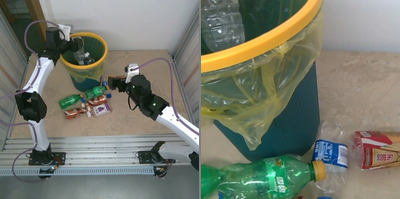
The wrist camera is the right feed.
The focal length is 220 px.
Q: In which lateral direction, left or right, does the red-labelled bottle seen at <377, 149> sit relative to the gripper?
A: Right
